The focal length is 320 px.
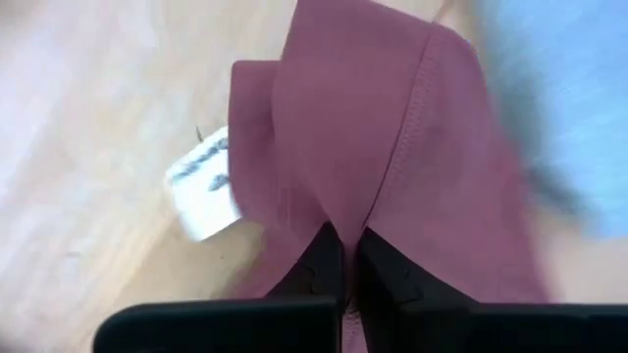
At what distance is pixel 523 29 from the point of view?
0.144 meters

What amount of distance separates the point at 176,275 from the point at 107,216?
0.039m

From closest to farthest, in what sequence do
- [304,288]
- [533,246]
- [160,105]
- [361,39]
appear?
[304,288] < [361,39] < [160,105] < [533,246]

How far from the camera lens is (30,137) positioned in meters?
0.132

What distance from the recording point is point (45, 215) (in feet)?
0.443

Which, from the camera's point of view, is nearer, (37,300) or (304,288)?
(304,288)

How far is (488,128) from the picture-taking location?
15.1cm

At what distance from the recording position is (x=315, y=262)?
7.6cm

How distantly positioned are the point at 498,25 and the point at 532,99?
0.038 meters

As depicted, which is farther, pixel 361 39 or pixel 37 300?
pixel 37 300

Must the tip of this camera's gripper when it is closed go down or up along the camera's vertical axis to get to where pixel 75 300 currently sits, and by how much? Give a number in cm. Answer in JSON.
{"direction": "down", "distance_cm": 3.5}

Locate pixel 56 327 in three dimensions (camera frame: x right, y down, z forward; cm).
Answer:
(-11.5, 6.5, 13.9)

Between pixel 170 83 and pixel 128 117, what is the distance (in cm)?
2.3

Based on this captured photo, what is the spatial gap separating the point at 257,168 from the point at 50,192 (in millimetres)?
90

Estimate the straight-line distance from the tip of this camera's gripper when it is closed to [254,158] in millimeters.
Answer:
52

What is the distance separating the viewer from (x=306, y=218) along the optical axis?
121 mm

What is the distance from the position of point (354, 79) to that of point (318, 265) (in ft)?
0.230

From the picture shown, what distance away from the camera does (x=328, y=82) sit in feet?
0.380

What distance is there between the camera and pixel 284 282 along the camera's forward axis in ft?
0.218

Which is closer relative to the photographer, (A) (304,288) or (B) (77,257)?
(A) (304,288)

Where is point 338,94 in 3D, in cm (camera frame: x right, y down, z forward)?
(0.8, -3.1, 11.4)

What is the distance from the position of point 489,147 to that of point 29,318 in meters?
0.222

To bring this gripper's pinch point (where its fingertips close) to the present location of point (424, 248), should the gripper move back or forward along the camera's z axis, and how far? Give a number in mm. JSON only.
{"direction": "forward", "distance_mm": 38}

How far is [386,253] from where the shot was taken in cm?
8.1

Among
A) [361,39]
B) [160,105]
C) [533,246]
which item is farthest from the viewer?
[533,246]

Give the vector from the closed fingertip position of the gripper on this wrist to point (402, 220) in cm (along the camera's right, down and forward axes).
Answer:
(2.9, -0.1, 3.5)

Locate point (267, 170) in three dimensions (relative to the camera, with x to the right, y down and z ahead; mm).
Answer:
(-20, -4, 132)
